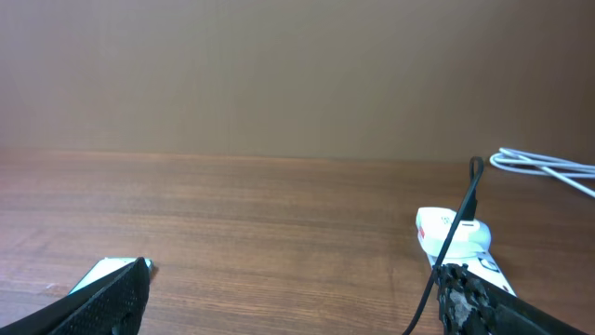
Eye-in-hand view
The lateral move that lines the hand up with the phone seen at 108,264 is 0.221 metres to the left.
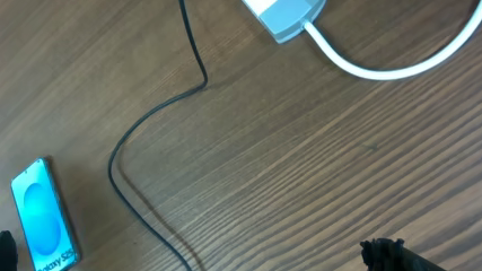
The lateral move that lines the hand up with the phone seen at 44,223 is 0.187 metres to the left.
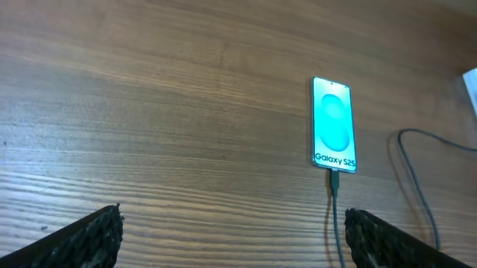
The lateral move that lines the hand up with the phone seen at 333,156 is 0.134 metres to the right.
